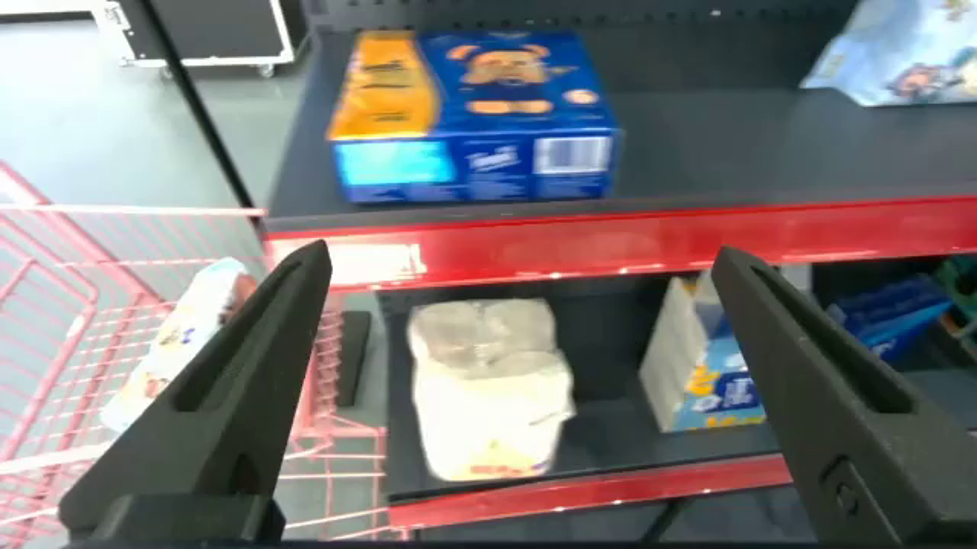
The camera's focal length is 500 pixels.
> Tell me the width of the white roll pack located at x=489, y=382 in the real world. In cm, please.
Somewhere near 15.9 cm.
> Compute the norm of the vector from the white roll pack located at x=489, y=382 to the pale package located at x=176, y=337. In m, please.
Just about 0.333 m.
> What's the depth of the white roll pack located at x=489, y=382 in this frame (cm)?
Its depth is about 49.7 cm.
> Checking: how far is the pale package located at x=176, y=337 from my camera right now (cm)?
About 52.9 cm from the camera.
